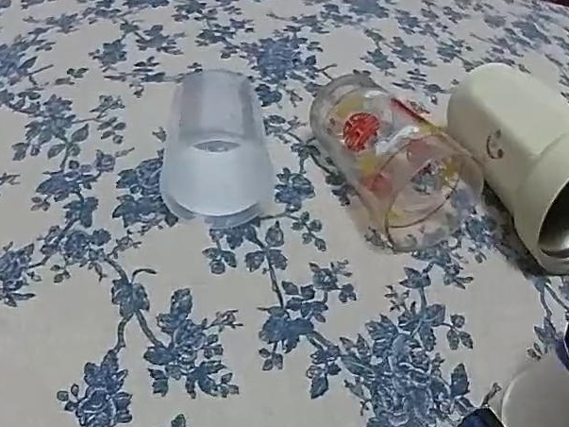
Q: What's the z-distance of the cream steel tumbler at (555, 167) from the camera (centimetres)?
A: 27.3 centimetres
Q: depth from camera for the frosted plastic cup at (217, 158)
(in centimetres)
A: 30.3 centimetres
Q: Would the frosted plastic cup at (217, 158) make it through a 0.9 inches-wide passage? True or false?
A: False
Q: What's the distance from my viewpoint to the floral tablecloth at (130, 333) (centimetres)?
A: 26.4 centimetres
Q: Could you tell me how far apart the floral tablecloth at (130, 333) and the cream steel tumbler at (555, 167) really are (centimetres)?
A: 23.6 centimetres
